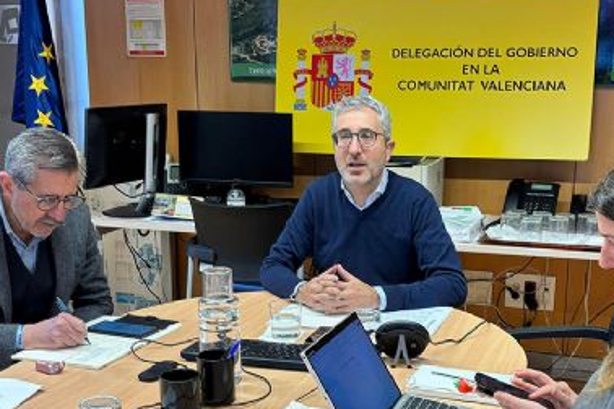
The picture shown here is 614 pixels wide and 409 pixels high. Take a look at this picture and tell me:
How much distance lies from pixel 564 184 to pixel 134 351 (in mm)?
2402

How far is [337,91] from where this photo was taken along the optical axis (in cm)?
367

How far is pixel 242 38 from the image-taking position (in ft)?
12.7

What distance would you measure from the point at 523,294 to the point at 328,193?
5.35 ft

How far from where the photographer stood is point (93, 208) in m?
3.88

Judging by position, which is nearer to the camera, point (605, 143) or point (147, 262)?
point (605, 143)

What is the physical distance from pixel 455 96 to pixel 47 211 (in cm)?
218

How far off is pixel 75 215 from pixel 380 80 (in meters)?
1.89

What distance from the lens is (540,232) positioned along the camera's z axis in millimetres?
3109

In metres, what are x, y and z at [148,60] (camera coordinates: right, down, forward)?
(-0.90, -0.82, 4.08)

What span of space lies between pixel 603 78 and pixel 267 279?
200cm

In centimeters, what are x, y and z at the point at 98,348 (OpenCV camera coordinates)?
(-51, 35, 180)

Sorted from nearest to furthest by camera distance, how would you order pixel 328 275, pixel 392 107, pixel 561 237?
pixel 328 275 < pixel 561 237 < pixel 392 107

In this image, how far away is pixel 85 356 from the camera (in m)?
1.74

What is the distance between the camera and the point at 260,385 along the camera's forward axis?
1606 mm

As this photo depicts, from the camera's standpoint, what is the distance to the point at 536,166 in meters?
3.48

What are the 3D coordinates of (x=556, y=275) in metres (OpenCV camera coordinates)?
(1.24, 0.35, 3.57)

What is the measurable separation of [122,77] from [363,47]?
4.82 feet

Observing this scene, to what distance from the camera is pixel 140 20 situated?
4.04 meters

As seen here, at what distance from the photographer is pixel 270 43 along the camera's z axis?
383 cm

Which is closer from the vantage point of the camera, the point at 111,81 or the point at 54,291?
the point at 54,291

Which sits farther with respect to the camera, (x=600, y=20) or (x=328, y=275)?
(x=600, y=20)

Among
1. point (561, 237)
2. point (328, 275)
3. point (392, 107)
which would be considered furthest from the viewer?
point (392, 107)
